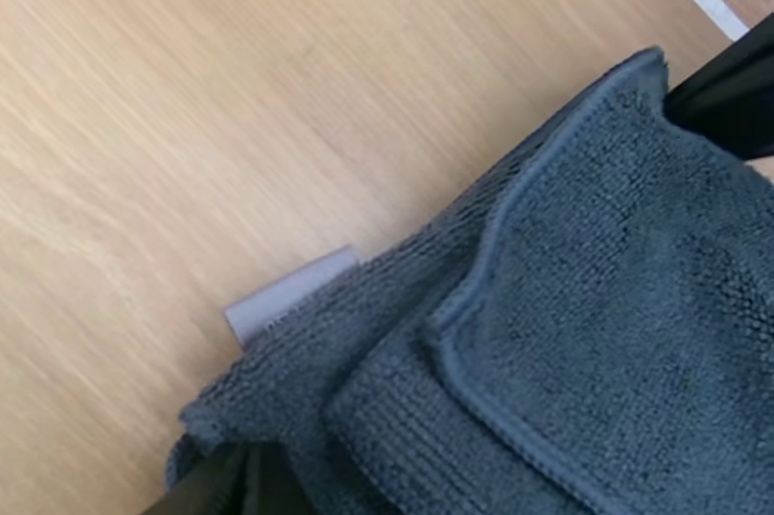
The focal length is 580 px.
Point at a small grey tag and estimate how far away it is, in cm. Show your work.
Position in the image: (292, 292)
Endpoints: (231, 329), (345, 247)
Span in the image = sqrt((345 - 231)**2 + (329 - 247)**2) = 140 px
Real span ~ 3.5 cm
Depth = focal length * real span / span in the image = 580 * 3.5 / 140 = 14.5 cm
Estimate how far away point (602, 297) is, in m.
0.14
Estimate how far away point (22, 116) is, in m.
0.13
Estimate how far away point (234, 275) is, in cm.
13.4
